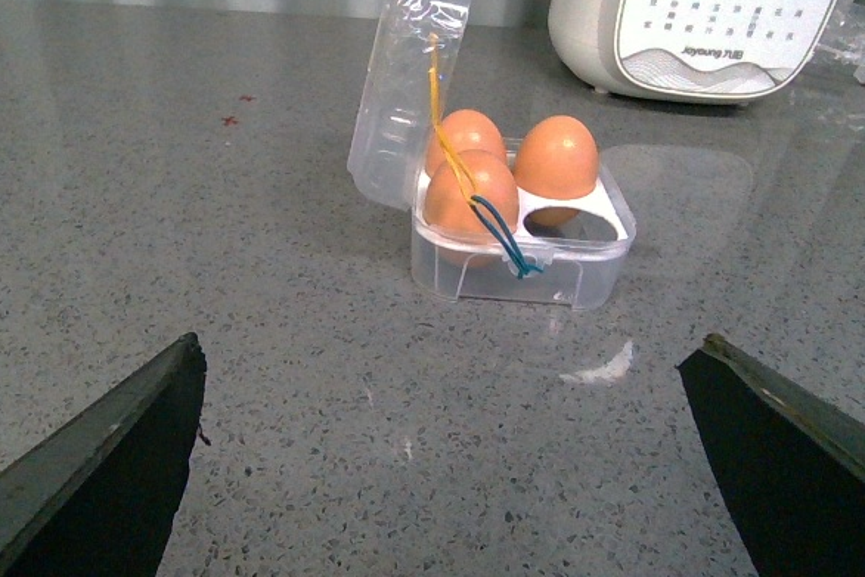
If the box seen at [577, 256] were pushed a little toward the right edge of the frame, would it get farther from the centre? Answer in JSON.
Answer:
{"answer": "yes"}
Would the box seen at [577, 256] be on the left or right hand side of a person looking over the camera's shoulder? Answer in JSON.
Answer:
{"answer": "right"}
